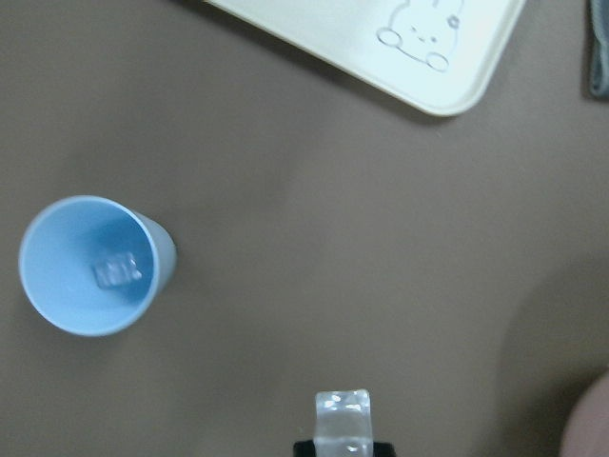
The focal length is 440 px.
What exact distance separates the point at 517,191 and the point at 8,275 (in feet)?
1.269

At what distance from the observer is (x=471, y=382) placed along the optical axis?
328 mm

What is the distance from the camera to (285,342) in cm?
32.7

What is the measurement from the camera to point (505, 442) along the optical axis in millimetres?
327

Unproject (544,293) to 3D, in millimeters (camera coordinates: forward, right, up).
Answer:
(333, 181, -50)

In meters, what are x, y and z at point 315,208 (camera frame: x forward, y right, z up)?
(0.332, 0.007, 0.014)

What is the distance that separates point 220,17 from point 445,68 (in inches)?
6.96

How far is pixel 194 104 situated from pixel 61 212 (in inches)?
5.03

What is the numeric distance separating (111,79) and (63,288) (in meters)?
0.163

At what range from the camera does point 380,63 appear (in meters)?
0.336

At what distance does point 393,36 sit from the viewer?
0.337m

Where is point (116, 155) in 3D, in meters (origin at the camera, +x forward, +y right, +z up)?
(0.330, -0.142, 0.054)

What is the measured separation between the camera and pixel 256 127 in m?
0.333

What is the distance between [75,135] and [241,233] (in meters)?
0.145

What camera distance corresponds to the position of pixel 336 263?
33.0 cm

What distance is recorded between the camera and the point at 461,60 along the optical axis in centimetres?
33.7

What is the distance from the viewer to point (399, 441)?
32.5 cm

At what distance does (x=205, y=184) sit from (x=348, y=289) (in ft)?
0.439
